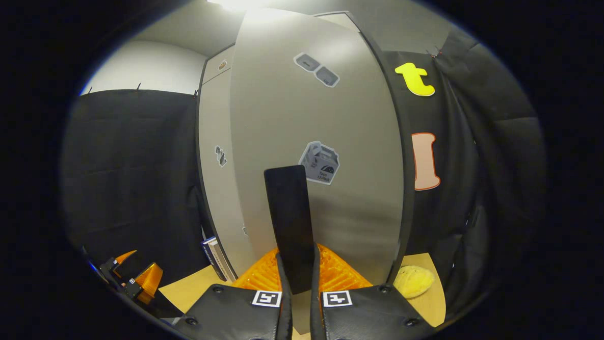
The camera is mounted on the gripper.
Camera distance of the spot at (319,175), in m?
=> 0.147 metres
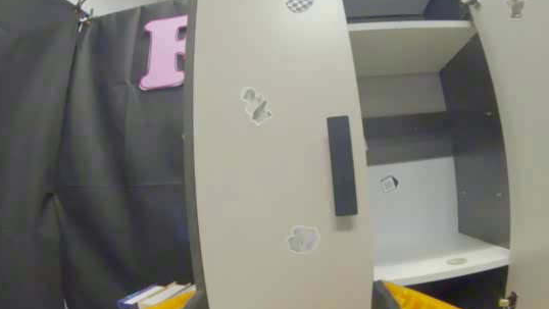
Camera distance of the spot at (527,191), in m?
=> 0.367 metres
